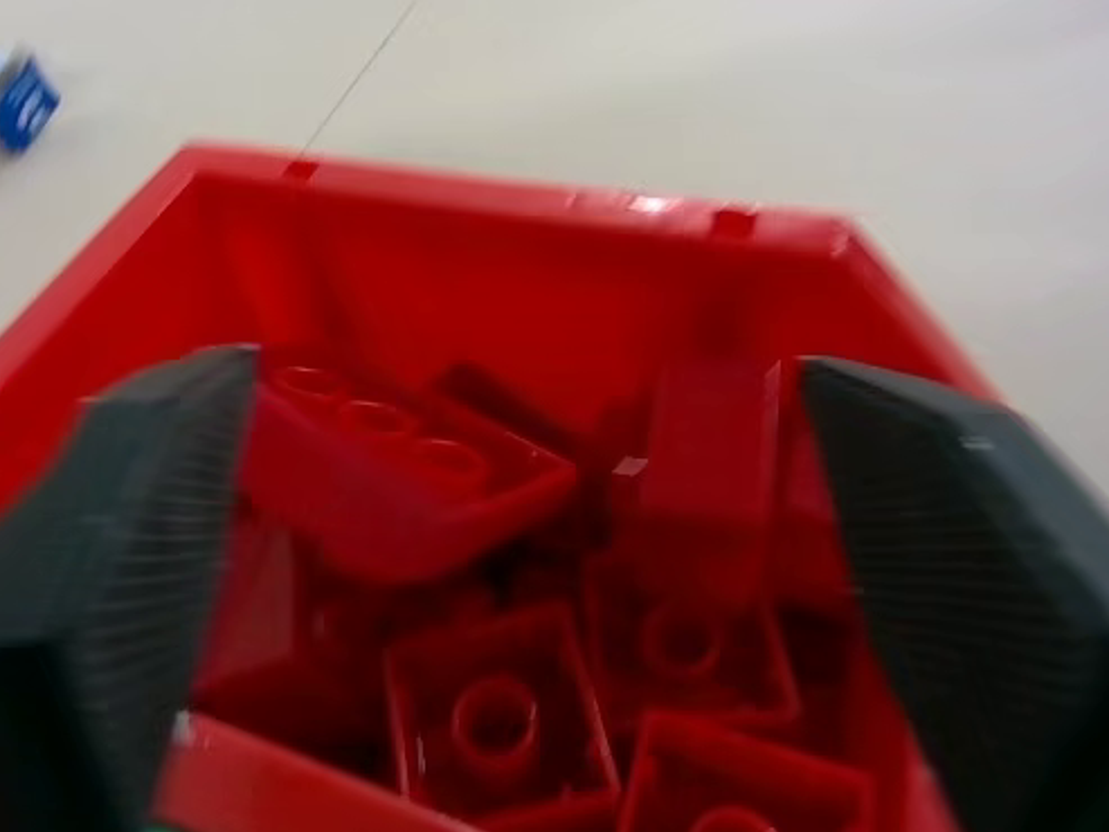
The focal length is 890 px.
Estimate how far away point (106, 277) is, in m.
0.18
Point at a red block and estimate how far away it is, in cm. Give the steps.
Location: (716, 794)
Edges: (628, 788), (867, 788)
Span in the image = 867 - 628 = 239 px
True span: about 3.4 cm
Distance from the camera = focal length * true span / span in the image = 890 * 3.4 / 239 = 12.7 cm
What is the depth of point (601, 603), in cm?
15.7
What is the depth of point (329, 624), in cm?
16.2
